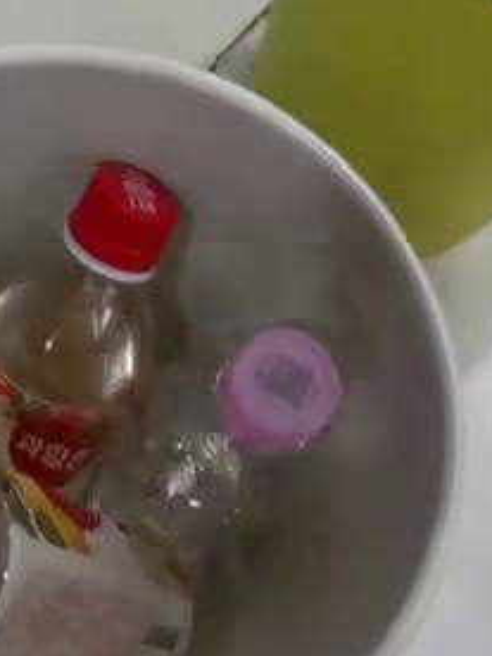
Find the distance between pixel column 450, row 74 and the camera. Use metres. Reply in plain English. From the viewpoint of this photo, pixel column 450, row 74 is 0.364 m away.
What distance separates pixel column 412, row 324 from pixel column 243, row 15? Use metres. Reply in plain English. The distance separating pixel column 412, row 324 and pixel column 243, row 15 is roughly 0.304 m.
At what distance from the camera does pixel column 417, row 642 appear? Use metres. Reply in plain English. The range from the camera to pixel column 417, row 642 is 0.469 m.
Need depth of pixel column 419, row 43 from the camera. Use metres. Reply in plain English. Pixel column 419, row 43 appears at a camera distance of 0.360 m.
Work out how far pixel column 419, row 43 is from pixel column 450, row 74. Use metres. Reply in plain English. As the crow flies, pixel column 419, row 43 to pixel column 450, row 74 is 0.016 m.
Work out how far pixel column 184, row 131 is from the camera's viewpoint. Use metres. Reply in plain English. In this image, the depth of pixel column 184, row 131 is roughly 0.316 m.
distance camera pixel column 412, row 324
Use metres. Reply in plain English. Pixel column 412, row 324 sits 0.306 m from the camera.
